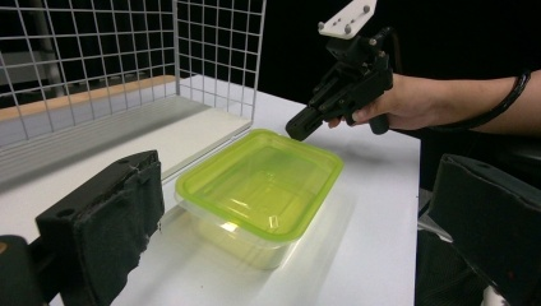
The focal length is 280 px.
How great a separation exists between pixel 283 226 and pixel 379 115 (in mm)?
196

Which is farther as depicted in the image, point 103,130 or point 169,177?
point 103,130

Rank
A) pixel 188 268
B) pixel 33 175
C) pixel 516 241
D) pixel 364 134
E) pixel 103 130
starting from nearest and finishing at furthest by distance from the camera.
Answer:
pixel 516 241
pixel 188 268
pixel 33 175
pixel 103 130
pixel 364 134

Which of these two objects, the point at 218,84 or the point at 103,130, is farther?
the point at 218,84

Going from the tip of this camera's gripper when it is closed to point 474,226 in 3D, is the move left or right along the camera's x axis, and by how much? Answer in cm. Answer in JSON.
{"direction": "right", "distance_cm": 4.5}

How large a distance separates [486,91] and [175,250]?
41.0 cm

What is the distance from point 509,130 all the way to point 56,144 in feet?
1.88

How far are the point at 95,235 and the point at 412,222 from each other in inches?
12.25

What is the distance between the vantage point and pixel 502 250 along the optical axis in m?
0.07

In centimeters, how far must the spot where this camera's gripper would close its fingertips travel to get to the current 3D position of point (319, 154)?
19.4

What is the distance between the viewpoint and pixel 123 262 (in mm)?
69

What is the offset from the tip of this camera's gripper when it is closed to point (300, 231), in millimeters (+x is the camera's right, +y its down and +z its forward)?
(12, 50, 88)

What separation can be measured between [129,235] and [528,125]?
48.7 centimetres

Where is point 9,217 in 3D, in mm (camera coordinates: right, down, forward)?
(-202, 50, 213)

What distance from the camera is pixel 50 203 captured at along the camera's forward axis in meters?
0.23

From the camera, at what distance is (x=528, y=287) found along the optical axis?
6.1cm

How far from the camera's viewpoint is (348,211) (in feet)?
0.98

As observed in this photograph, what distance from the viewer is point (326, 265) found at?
232 millimetres

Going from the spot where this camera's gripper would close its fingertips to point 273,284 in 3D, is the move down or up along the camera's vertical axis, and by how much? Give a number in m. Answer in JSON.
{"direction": "down", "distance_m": 0.093}

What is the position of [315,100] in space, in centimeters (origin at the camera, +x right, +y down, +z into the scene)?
(5.3, -6.3, 32.7)

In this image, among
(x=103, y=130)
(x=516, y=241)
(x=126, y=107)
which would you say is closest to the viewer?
(x=516, y=241)

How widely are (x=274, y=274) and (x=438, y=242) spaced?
0.19 m

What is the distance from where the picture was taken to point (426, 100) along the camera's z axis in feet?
1.12

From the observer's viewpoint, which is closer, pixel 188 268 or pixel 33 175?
pixel 188 268

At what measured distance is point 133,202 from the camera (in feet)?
0.23

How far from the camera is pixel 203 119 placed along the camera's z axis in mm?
418

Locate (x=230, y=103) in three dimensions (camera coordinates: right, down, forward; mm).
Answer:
(-74, -91, 510)
